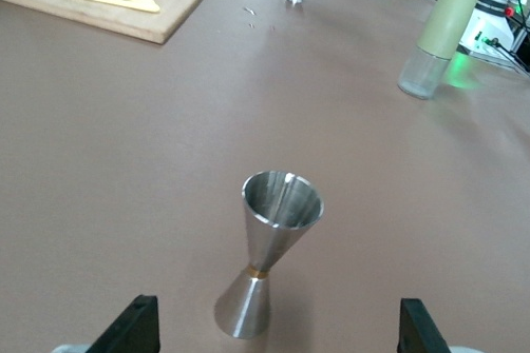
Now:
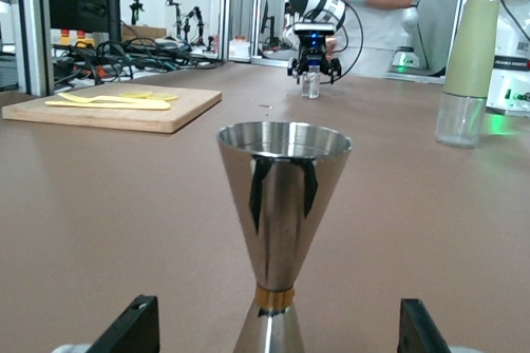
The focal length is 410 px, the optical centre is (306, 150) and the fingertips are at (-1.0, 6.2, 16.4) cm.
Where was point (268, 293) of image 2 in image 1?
[256, 271]
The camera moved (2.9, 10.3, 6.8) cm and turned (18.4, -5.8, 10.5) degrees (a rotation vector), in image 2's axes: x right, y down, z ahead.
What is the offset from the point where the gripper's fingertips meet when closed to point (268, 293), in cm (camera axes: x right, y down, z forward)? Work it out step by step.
Match in image 1: (256, 271)
Lens distortion: small
With the camera's turn undone = (256, 271) rotated by (-18.4, 5.8, -10.5) degrees = (333, 438)
Disparity in y = 438 - 293 = 145 px
Pixels from centre = 438 - 150 = 288 px
Depth = (focal length × move down - pixels from centre × move ahead) / disparity = (410 × 10.3 - 288 × 6.8) / 145 = (4223 - 1958.4) / 145 = 2264.6 / 145 = 15.6 cm
Right of the camera = (x - centre x) × depth / focal length = (268 - 306) × 15.6 / 410 = -1.4 cm
Down from the camera = (y - centre y) × depth / focal length = (293 - 150) × 15.6 / 410 = 5.4 cm
Offset = (right, down, depth) - fingertips = (-1.4, 5.4, 15.6) - (-1.0, 6.2, 16.4) = (-0.4, -0.8, -0.8) cm
Would closing now pinch that exact spot? yes
